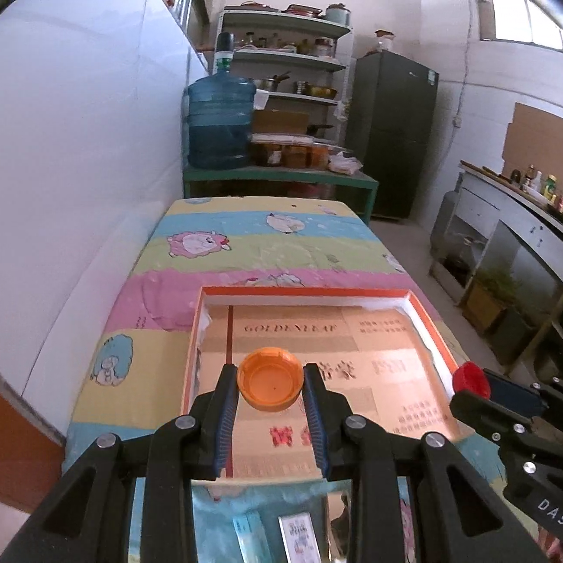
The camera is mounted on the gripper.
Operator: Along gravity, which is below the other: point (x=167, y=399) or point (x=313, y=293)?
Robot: point (x=167, y=399)
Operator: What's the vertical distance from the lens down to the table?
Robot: 23.4 centimeters
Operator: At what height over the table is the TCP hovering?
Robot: 12.3 centimeters
